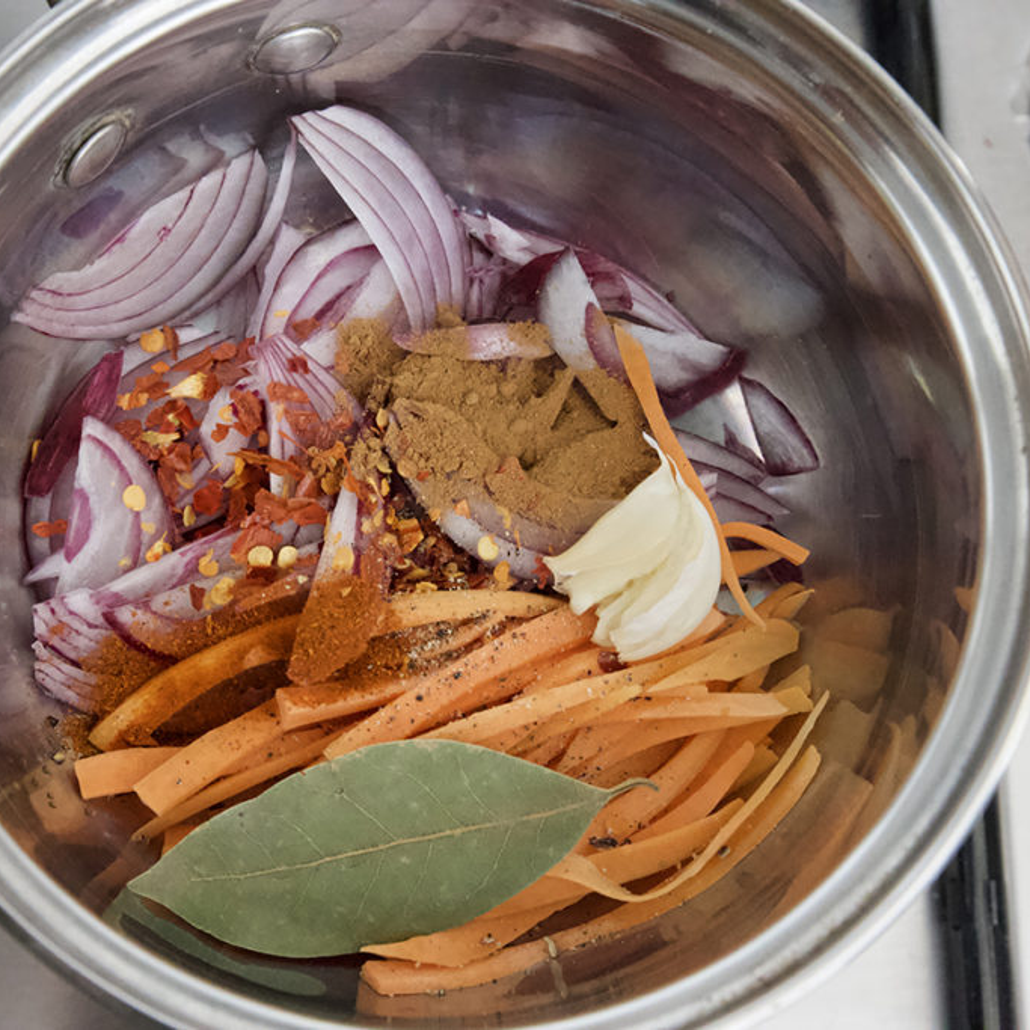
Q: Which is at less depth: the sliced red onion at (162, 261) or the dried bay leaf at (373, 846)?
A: Closer: the dried bay leaf
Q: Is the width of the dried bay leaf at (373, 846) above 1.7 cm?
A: yes
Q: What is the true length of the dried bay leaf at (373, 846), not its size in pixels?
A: 7.6 cm, roughly.
